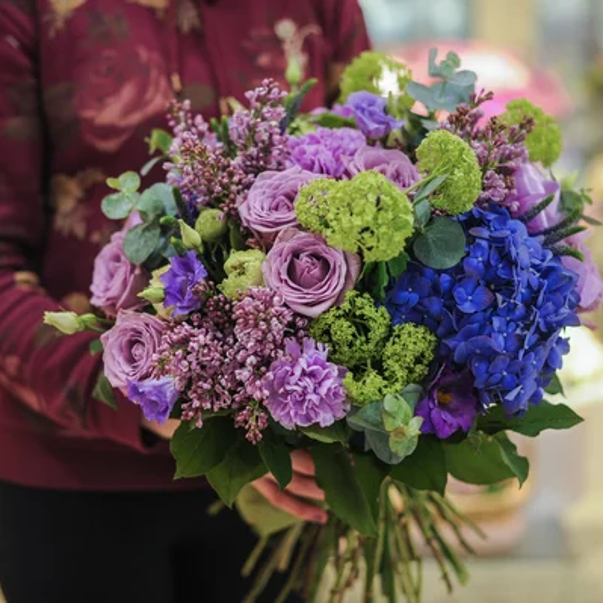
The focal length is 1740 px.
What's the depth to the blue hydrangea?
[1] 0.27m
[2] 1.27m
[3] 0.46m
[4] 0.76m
2
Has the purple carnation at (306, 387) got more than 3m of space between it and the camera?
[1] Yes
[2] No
2
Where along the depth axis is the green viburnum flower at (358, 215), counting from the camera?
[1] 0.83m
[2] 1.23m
2
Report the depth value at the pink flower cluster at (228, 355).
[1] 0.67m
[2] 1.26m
2
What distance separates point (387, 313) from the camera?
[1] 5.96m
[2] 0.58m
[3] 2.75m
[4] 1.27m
4
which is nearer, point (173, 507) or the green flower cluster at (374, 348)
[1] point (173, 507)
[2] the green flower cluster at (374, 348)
2
